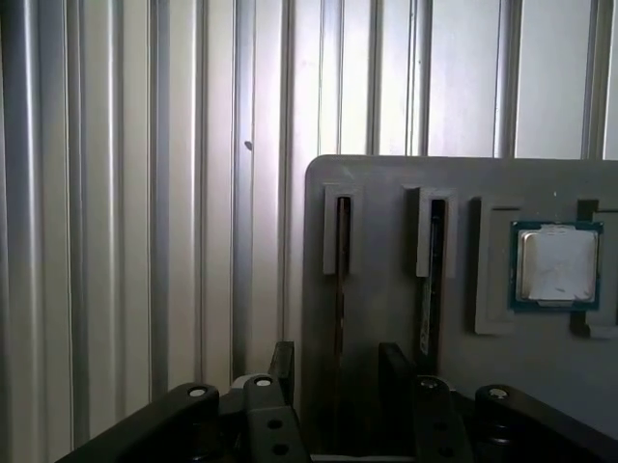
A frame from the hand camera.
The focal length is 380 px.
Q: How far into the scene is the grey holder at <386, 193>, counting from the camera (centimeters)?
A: Roughly 16.7 cm.
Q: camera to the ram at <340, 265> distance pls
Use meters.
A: Roughly 0.162 m.
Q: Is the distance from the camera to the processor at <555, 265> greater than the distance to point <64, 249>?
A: No.
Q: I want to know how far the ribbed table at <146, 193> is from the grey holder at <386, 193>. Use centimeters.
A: Roughly 11.1 cm.
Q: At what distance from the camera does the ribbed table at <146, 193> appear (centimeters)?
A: Roughly 17.9 cm.
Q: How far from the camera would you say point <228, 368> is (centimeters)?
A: Roughly 18.2 cm.
